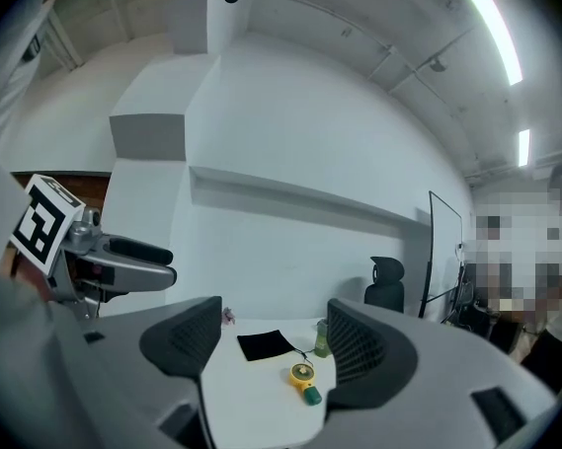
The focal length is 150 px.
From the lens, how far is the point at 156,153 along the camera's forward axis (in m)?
0.513

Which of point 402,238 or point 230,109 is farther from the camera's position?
point 402,238

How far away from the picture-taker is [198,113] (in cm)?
55.1

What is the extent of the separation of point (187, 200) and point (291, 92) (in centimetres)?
95.0

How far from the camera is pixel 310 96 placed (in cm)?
84.8

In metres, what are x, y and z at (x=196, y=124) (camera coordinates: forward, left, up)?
(0.566, 0.394, 0.471)

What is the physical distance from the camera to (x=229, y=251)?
0.761 metres

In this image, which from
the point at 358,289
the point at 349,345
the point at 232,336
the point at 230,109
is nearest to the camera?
the point at 349,345

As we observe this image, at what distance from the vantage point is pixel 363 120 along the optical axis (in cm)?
96.7

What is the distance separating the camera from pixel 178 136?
488 mm

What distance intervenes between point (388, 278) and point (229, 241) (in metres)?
0.924

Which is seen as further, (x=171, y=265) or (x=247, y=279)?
(x=247, y=279)

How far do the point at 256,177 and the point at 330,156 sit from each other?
0.461 meters

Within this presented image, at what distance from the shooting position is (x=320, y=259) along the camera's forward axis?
90.1 centimetres

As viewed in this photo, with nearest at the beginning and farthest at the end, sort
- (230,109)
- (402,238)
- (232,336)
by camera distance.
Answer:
(232,336)
(230,109)
(402,238)

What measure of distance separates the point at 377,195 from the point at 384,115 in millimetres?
944

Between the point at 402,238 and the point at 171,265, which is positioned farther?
the point at 402,238

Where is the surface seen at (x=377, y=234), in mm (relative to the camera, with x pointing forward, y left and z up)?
(1060, -761, -75)

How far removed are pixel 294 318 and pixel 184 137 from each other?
3.606ft

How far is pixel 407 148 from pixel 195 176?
1804mm

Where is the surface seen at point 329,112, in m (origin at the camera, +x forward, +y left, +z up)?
(0.871, -0.338, 0.779)

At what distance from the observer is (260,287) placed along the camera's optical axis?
0.785 m

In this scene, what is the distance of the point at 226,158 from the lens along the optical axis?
2.127ft
